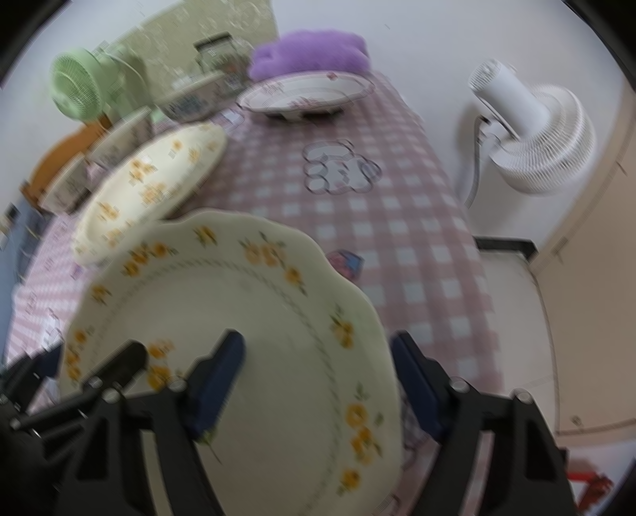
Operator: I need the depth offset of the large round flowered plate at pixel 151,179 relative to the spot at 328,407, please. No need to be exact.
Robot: 136 millimeters
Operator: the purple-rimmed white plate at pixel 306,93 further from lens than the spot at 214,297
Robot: Yes
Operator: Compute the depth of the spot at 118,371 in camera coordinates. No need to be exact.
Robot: 89 millimeters
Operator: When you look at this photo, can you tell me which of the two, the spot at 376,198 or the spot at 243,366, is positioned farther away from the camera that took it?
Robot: The spot at 376,198
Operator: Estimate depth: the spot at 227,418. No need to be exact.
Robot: 101 millimeters
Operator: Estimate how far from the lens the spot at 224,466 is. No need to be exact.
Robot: 87 millimeters
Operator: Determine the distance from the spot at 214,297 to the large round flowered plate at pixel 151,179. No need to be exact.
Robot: 211 millimeters
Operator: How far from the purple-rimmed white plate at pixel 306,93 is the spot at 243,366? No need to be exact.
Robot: 364 millimeters
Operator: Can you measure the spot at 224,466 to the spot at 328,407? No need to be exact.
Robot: 64 millimeters
